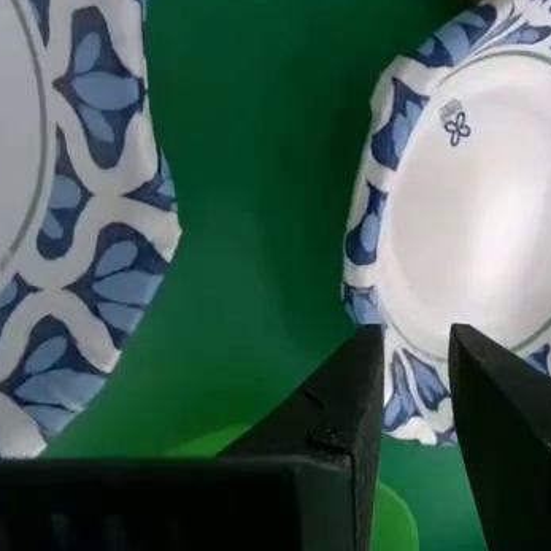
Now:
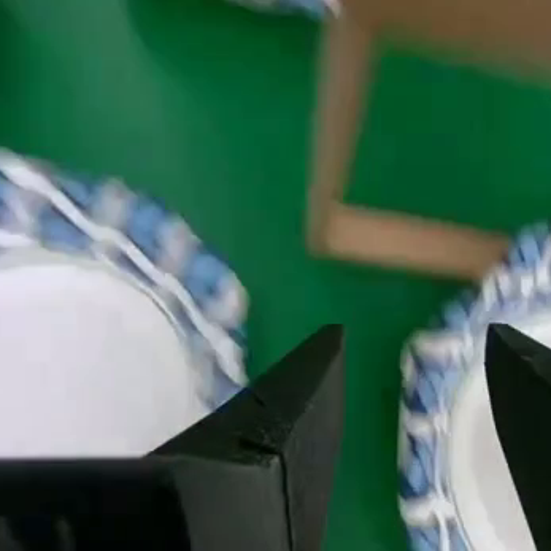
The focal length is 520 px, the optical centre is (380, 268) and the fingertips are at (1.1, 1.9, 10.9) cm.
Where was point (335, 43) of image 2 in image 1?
out of view
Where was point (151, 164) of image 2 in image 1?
out of view
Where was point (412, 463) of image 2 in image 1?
[368, 218]
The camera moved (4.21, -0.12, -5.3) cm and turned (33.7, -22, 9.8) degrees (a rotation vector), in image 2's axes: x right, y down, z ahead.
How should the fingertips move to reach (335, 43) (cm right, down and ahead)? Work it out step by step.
Same point in image 1: out of view, so can't triangulate
Estimated depth ≈ 10.6 cm
Right of the camera = (x − centre x) × depth / focal length = (335 − 380) × 10.6 / 520 = -0.9 cm
Down from the camera = (y − centre y) × depth / focal length = (43 − 268) × 10.6 / 520 = -4.6 cm
From the fingertips = (right, down, depth) − fingertips = (-0.9, -4.6, 10.6) − (1.1, 1.9, 10.9) = (-2.0, -6.5, -0.3) cm
Between the fingers? no
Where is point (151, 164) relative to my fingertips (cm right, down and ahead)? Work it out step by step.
Same point in image 1: out of view, so can't triangulate
Estimated depth ≈ 23.0 cm
Right of the camera = (x − centre x) × depth / focal length = (151 − 380) × 23.0 / 520 = -10.1 cm
Down from the camera = (y − centre y) × depth / focal length = (164 − 268) × 23.0 / 520 = -4.6 cm
From the fingertips = (right, down, depth) − fingertips = (-10.1, -4.6, 23.0) − (1.1, 1.9, 10.9) = (-11.2, -6.5, 12.1) cm
Between the fingers? no
